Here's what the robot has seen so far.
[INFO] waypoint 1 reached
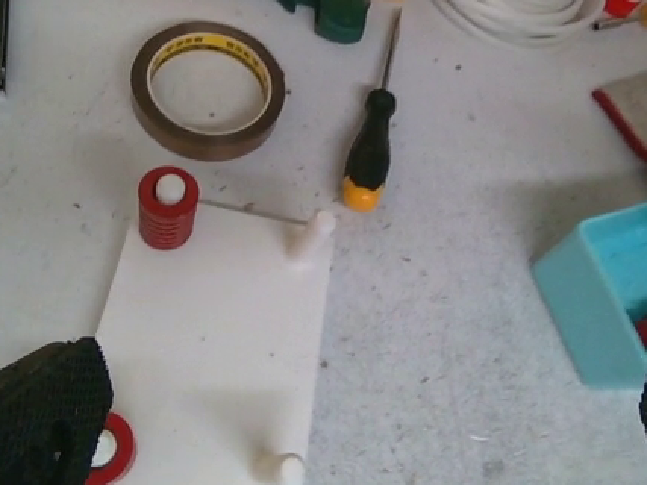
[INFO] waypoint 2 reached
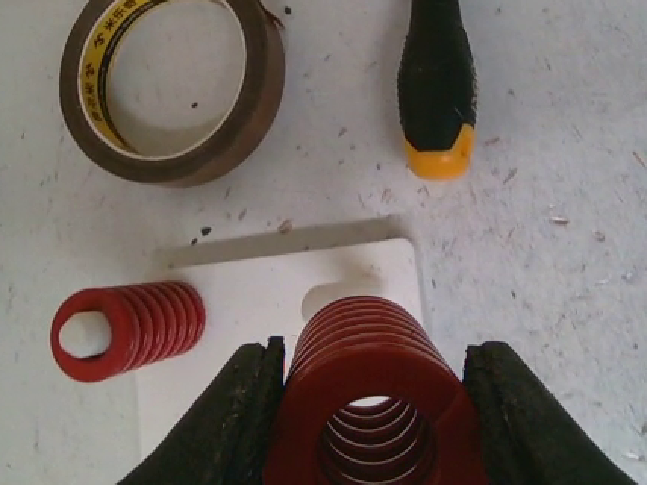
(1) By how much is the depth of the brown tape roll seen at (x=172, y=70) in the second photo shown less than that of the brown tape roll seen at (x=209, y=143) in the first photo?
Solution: 101 millimeters
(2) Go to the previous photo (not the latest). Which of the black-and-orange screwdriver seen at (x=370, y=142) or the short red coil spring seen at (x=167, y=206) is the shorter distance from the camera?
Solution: the short red coil spring
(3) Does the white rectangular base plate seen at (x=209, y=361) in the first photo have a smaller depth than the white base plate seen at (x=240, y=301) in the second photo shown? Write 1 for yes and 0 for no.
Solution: 0
